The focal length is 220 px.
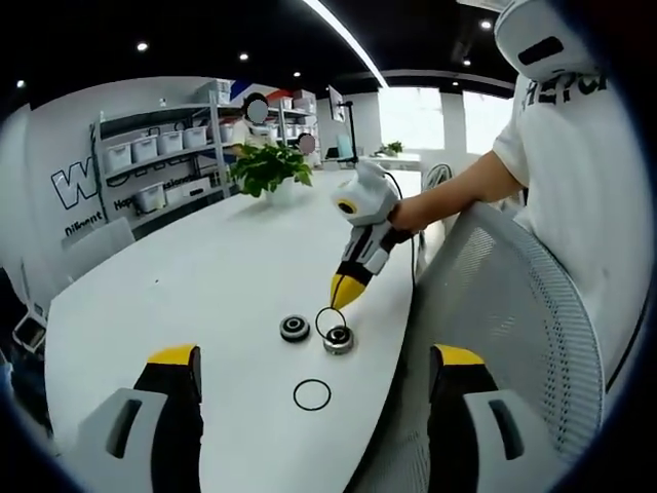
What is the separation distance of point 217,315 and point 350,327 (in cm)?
23.3

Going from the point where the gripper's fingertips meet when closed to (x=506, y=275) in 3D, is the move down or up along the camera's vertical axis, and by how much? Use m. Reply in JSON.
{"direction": "up", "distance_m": 0.032}

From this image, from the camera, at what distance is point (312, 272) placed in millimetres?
449

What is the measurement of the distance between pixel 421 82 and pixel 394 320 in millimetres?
5992

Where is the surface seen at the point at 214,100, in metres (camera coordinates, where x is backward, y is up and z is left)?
(-1.904, 1.812, 1.327)

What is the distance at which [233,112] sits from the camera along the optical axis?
2509 mm

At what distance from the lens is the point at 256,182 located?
34.33 inches

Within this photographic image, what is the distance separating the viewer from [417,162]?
334.1cm

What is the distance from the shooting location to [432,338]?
9.93 inches

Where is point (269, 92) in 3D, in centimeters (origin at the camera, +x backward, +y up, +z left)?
(-341.0, 314.7, 109.3)

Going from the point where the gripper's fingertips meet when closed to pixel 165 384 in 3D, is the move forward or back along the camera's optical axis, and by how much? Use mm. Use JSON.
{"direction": "back", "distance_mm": 58}

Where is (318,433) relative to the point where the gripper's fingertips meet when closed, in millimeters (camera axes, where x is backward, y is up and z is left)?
(-51, -132, 9)

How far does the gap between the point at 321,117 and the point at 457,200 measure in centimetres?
601.1

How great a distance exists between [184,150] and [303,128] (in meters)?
2.68

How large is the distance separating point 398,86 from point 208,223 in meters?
5.75

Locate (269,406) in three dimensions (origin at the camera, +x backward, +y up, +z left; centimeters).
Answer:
(-19.8, -17.9, 6.3)

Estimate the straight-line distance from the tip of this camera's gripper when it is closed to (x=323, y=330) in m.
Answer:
0.20

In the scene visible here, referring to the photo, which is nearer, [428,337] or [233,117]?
[428,337]

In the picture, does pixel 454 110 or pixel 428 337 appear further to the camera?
pixel 454 110

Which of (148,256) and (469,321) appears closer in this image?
(469,321)

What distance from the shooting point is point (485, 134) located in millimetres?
3728

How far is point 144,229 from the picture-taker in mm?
1889

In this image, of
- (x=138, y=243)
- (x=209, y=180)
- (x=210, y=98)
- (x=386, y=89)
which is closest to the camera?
(x=138, y=243)

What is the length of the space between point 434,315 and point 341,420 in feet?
0.63

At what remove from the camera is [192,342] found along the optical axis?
0.933 feet

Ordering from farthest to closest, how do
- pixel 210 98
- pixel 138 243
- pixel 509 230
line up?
pixel 210 98 → pixel 138 243 → pixel 509 230

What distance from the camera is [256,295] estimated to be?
0.39 m
